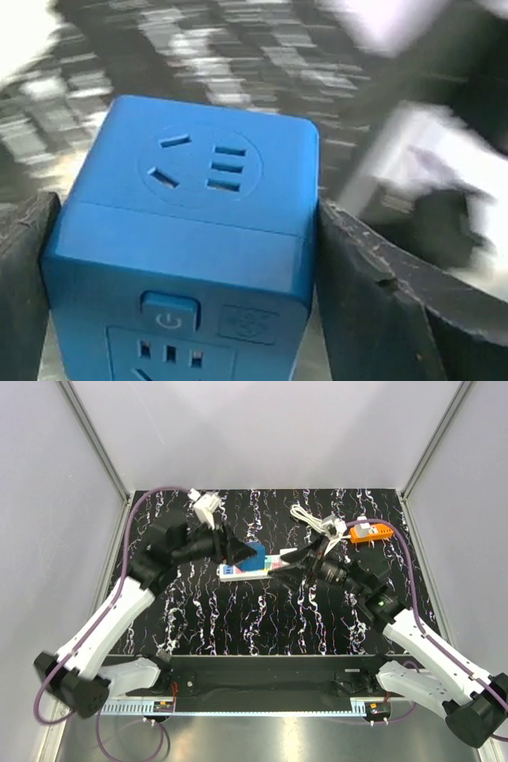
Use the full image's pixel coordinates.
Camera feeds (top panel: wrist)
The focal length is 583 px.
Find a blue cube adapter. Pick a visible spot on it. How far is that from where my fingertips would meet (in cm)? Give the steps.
Where the fingertips would meet: at (186, 210), depth: about 14.9 cm
Blue cube adapter: at (185, 249), depth: about 12.1 cm
Forward = object depth - fingertip depth = 12.1 - 14.9 = -2.8 cm
Right of the fingertips: about 0.0 cm
Down from the fingertips: about 0.4 cm
Distance = sqrt(forward^2 + right^2 + down^2) = sqrt((-2.8)^2 + 0.0^2 + 0.4^2) = 2.8 cm
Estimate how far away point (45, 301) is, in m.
0.128
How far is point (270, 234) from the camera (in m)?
0.124
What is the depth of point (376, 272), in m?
0.099
